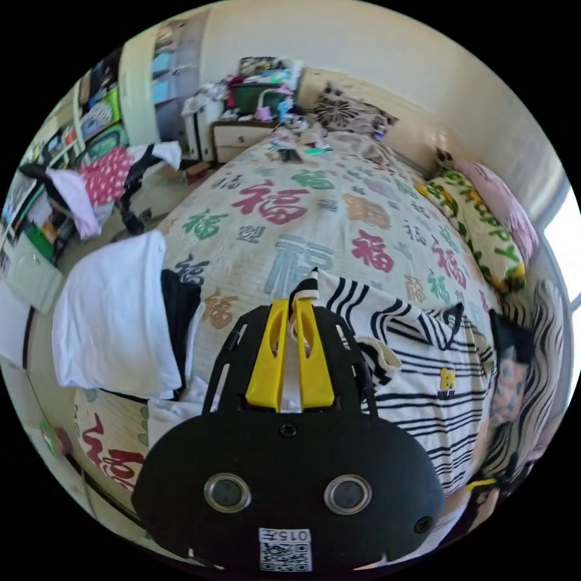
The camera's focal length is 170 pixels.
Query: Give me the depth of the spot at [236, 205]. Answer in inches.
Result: About 16.1 inches.
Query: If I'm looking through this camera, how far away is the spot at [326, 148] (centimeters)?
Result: About 73.4 centimeters.
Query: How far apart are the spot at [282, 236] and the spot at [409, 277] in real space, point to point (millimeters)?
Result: About 337 millimeters.
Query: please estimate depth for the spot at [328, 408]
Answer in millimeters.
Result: About 59 millimeters.
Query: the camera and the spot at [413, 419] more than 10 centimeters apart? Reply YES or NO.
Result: YES.
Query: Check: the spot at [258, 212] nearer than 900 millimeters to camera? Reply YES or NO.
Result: YES.
